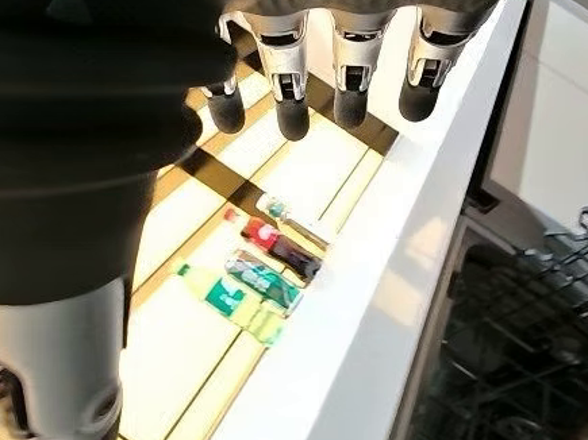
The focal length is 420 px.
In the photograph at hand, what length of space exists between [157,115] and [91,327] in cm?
3.4

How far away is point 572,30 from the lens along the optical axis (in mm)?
822

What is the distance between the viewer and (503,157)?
473 millimetres

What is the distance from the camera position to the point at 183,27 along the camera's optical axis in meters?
0.060

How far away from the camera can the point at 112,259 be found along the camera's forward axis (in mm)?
64

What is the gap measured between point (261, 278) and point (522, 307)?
0.521m

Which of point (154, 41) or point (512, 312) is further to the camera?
point (512, 312)

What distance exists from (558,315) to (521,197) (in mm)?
120

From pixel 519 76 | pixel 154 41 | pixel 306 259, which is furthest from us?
pixel 306 259

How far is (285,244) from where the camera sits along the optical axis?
0.906m

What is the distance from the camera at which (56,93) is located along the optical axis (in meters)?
0.051

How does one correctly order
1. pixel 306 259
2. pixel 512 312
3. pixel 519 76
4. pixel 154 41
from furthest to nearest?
pixel 306 259
pixel 519 76
pixel 512 312
pixel 154 41

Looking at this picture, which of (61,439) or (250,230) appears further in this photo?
(250,230)

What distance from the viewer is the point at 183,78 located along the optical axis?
0.062 meters

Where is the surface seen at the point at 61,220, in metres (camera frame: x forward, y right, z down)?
(0.057, -0.031, 0.000)

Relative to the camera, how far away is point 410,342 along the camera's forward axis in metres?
0.246

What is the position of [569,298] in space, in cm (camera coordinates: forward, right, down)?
(40.3, 26.0, 7.5)

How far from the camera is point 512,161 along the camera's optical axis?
475 millimetres

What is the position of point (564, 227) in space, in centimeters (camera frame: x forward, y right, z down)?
(42.0, 26.3, 0.8)

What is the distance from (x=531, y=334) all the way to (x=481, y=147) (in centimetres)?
20.3

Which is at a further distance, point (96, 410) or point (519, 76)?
point (519, 76)

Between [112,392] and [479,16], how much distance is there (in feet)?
0.373

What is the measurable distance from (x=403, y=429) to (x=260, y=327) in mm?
566
